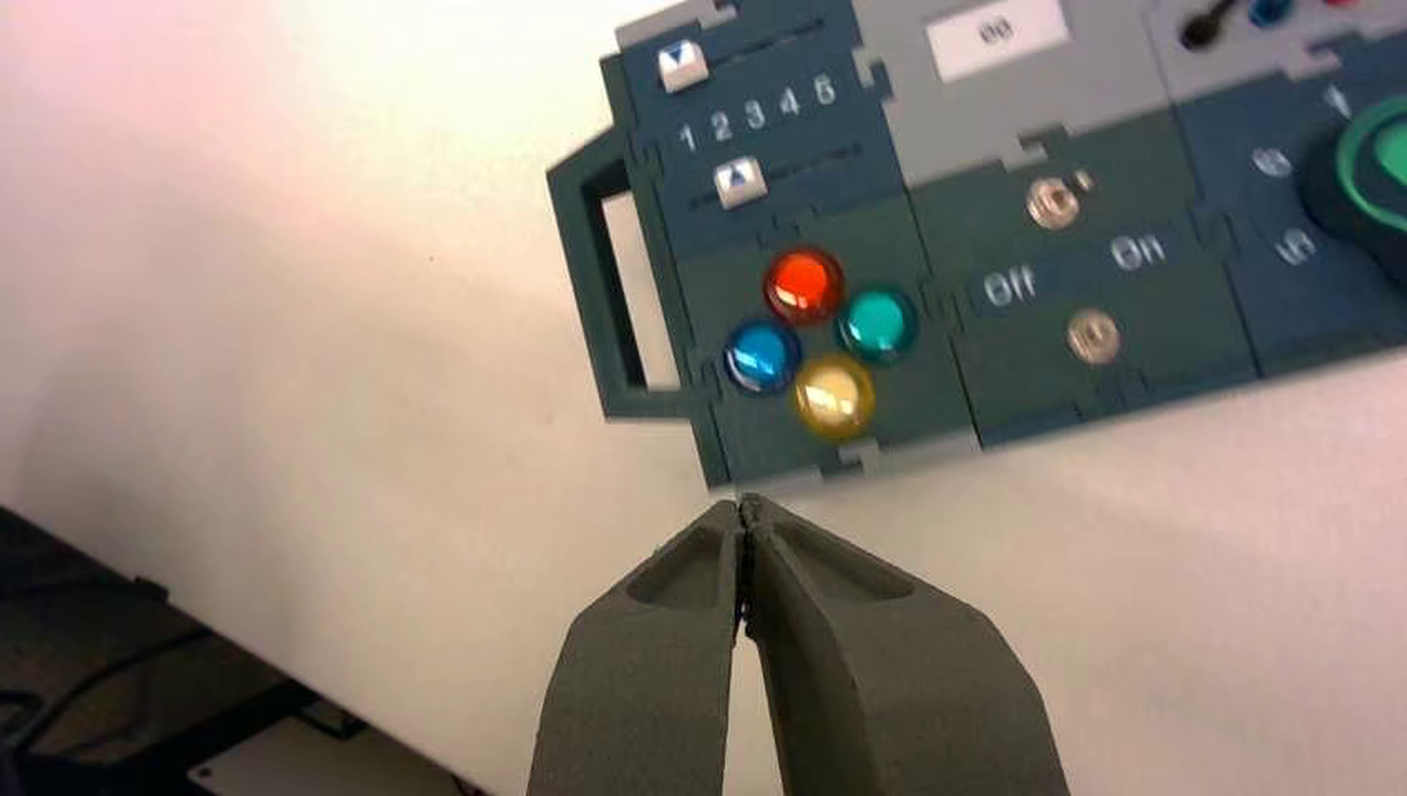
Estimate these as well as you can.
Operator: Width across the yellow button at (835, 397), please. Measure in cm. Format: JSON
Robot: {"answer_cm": 3.2}
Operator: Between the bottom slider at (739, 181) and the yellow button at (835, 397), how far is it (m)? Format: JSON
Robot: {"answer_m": 0.094}
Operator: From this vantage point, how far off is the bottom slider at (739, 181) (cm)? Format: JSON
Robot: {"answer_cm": 28.1}
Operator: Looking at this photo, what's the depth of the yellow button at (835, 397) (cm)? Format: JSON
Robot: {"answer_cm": 27.7}
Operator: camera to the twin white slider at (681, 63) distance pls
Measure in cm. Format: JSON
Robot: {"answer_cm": 28.8}
